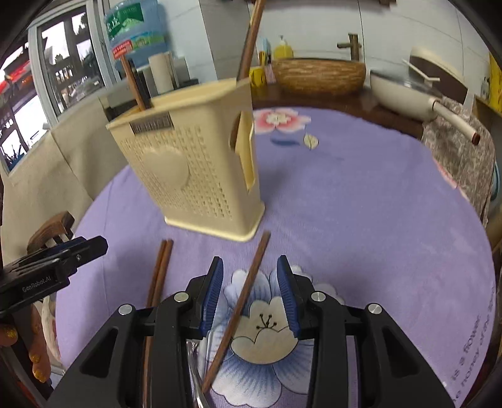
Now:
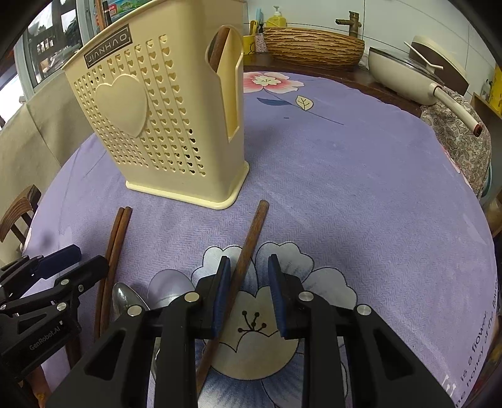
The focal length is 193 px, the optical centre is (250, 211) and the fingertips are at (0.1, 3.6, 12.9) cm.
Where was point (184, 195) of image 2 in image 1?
[215, 231]
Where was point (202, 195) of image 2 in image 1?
[229, 232]
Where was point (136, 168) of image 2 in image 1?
[176, 209]
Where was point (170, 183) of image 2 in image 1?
[205, 222]
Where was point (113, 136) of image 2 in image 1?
[156, 185]
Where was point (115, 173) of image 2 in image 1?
[153, 208]
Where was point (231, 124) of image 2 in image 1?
[249, 179]
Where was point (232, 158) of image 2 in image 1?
[251, 204]
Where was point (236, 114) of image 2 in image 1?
[252, 170]
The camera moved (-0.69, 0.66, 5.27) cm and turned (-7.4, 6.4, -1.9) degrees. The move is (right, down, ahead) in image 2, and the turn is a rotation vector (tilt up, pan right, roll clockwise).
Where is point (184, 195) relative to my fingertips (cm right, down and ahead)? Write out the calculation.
Same point in image 1: (215, 231)
Lens distortion: small
With the camera's turn undone = (215, 231) rotated by (7.4, -6.4, 1.9) degrees = (192, 205)
Disparity in y = 205 − 195 = 10 px
Pixels from centre = 205 − 211 = -6 px
Depth = (focal length × move down − pixels from centre × move ahead) ÷ disparity = (193 × 0.66 − (-6) × 5.27) ÷ 10 = (127.38 − (-31.62)) ÷ 10 = 159 ÷ 10 = 15.9 cm
Right of the camera ≈ -5.7 cm
Down from the camera ≈ -1.3 cm
Offset = (right, down, depth) − fingertips = (-5.7, -1.3, 15.9) − (0.1, 3.6, 12.9) = (-5.8, -4.9, 3.0) cm
Would the fingertips close on that exact spot? no
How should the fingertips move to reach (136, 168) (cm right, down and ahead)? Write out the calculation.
Same point in image 1: (176, 209)
Lens distortion: too large to triangulate
Depth by eye ≈ 15.1 cm
Right of the camera ≈ -10.4 cm
Down from the camera ≈ -4.0 cm
Offset = (right, down, depth) − fingertips = (-10.4, -4.0, 15.1) − (0.1, 3.6, 12.9) = (-10.5, -7.6, 2.2) cm
Would the fingertips close on that exact spot? no
